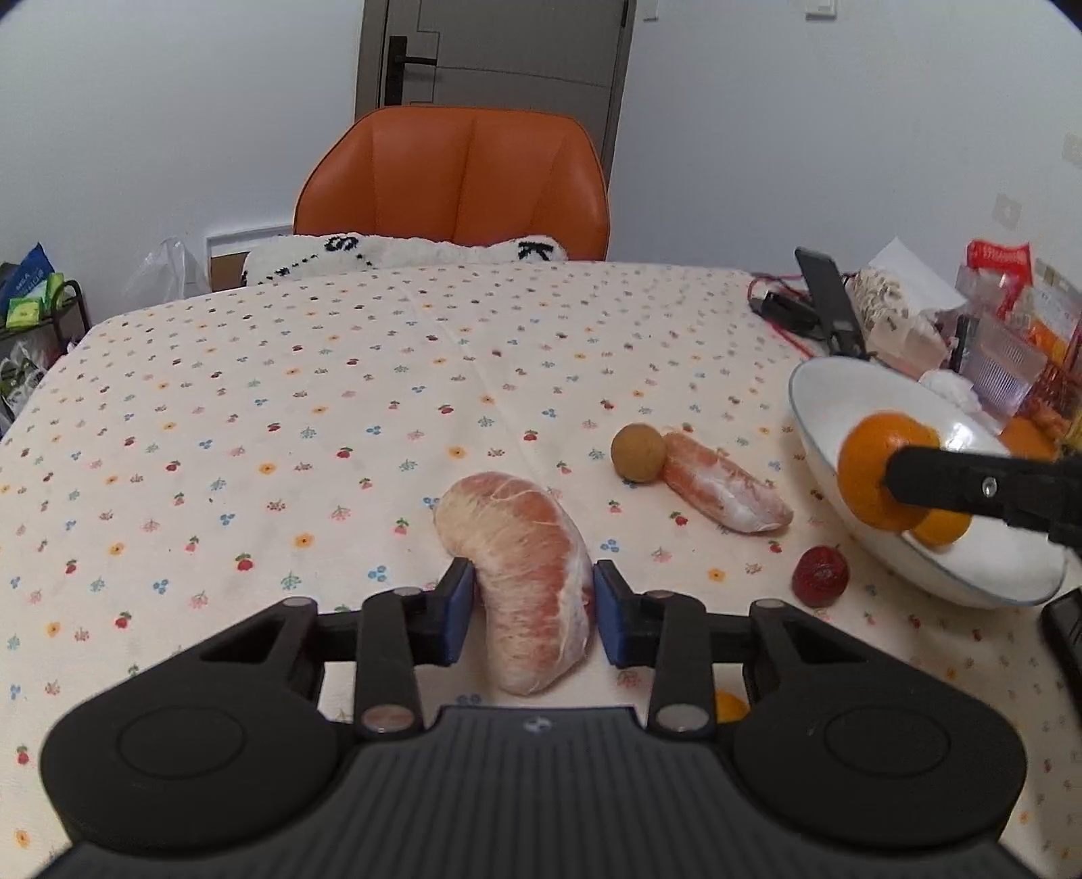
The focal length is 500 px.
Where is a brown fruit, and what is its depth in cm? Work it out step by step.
Location: (638, 453)
Endpoints: (638, 423), (638, 483)
Apparent size = 483 - 423 = 60 px
Actual size ≈ 2.7 cm
Distance = focal length · actual size / apparent size = 500 · 2.7 / 60 = 22.5 cm
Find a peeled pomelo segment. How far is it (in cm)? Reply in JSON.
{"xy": [524, 568], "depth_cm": 14.7}
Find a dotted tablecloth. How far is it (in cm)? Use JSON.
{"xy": [270, 405], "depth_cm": 24.1}
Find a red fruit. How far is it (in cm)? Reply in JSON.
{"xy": [819, 575], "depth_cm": 17.0}
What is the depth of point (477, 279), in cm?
41.2
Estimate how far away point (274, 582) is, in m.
0.160
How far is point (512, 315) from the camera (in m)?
0.360
